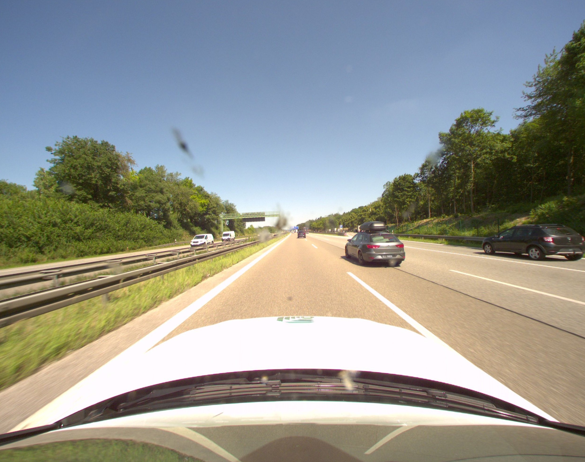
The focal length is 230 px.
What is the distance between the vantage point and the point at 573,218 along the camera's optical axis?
52.3 feet

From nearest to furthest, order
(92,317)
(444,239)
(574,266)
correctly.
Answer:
(92,317)
(574,266)
(444,239)

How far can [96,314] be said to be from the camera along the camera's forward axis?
3791 millimetres

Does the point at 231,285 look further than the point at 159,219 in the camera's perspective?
No

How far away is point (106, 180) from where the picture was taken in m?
35.2

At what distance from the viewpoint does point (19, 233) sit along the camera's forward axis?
22.5 meters

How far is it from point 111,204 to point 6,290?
128 ft

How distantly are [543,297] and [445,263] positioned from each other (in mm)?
5430

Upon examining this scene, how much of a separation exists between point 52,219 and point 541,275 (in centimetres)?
4002

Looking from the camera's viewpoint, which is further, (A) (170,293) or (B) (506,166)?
(B) (506,166)

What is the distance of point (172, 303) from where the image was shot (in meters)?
5.16

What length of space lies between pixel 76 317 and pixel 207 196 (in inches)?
2776

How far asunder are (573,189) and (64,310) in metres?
39.2

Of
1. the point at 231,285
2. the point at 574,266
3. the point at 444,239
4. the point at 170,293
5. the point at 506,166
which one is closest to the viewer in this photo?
the point at 170,293

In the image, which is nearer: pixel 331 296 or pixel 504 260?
pixel 331 296

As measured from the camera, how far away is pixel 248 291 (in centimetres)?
614

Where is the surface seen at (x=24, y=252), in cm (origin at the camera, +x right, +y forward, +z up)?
(-2581, 2200, -203)

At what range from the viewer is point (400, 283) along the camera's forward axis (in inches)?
264

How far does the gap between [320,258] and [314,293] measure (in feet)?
25.2

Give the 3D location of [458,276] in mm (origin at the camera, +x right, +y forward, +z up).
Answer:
(5381, 7424, -1455)

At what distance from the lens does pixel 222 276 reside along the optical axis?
8272mm

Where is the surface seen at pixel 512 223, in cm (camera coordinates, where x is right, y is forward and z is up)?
(1973, 2055, 68)

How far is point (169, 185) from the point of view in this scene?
185ft
